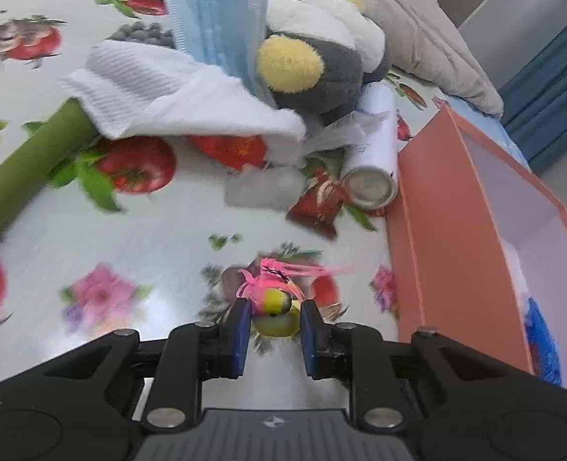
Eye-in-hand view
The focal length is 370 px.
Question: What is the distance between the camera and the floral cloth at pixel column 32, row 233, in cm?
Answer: Roughly 20.3 cm.

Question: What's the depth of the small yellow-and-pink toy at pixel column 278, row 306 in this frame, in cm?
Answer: It's roughly 14.9 cm from the lens.

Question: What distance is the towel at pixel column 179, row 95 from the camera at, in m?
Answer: Approximately 0.255 m.

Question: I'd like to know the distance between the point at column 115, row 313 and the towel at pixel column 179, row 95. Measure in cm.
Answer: Just about 16.1 cm.

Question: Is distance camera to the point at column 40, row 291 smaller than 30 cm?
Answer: yes

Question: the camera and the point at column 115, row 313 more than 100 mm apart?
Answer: yes

